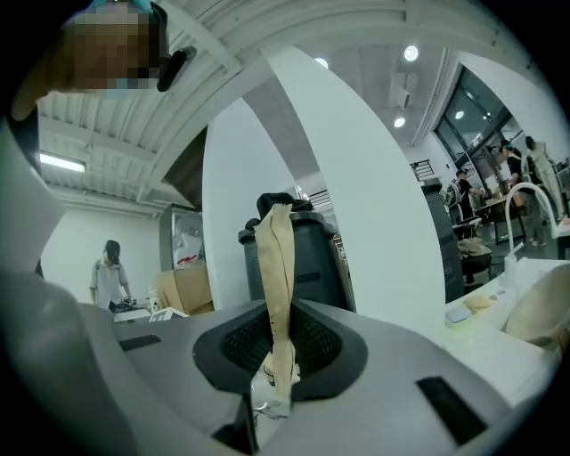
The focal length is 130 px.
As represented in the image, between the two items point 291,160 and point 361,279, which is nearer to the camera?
point 361,279

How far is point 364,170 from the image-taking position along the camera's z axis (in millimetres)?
265

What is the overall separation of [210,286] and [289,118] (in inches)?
190.30

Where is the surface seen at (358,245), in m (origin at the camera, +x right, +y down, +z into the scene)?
(0.154, 0.030, 0.261)

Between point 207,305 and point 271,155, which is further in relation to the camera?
point 271,155

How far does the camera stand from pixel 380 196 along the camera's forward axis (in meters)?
0.247

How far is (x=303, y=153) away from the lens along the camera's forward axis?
4940mm

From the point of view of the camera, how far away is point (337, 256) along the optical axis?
2.349 ft

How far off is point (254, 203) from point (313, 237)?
91.5 cm

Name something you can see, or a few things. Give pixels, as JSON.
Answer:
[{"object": "beige strip", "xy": [275, 267]}]

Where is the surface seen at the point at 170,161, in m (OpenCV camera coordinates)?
(-1.551, -0.941, 1.371)

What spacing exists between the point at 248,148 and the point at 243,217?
106.8cm

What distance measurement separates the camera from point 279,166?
8.225ft

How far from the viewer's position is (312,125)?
33.5 cm

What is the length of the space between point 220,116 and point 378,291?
1.929m

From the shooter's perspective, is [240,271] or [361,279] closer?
[361,279]

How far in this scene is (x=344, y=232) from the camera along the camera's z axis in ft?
0.912

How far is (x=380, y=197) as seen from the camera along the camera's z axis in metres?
0.247
